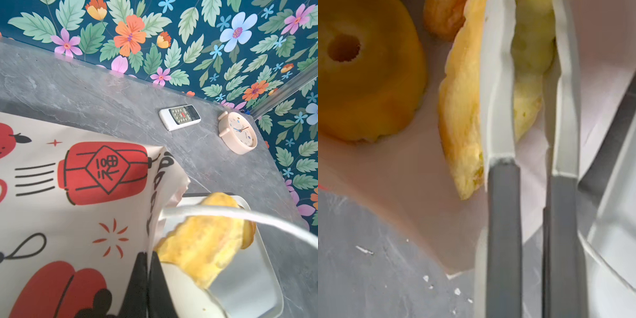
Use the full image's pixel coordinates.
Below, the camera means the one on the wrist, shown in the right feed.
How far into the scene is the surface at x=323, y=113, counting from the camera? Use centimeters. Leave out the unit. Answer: 24.7
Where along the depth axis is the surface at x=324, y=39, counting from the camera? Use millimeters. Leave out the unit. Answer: 255
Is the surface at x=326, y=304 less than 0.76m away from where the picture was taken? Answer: yes
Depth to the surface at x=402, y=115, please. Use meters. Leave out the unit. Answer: 0.261
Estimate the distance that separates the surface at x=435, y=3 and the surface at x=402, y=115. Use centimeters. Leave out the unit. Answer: 6.2
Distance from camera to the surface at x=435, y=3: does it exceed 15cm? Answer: yes
